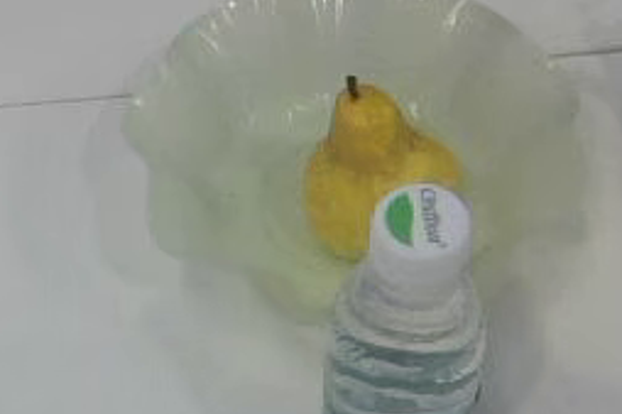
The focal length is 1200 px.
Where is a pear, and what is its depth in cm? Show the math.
Location: (373, 150)
Edge pixels: (314, 228), (410, 123)
Size in the image = sqrt((410 - 314)^2 + (228 - 123)^2) = 142 px
Real size: about 6.6 cm
Distance = focal length * real size / size in the image = 1200 * 6.6 / 142 = 55.8 cm
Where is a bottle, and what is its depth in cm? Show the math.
Location: (400, 380)
Edge pixels: (332, 338), (480, 359)
Size in the image = sqrt((480 - 332)^2 + (359 - 338)^2) = 149 px
Real size: about 5.2 cm
Distance = focal length * real size / size in the image = 1200 * 5.2 / 149 = 41.9 cm
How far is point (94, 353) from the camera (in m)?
0.565
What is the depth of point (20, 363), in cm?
56.4
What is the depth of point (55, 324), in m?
0.575
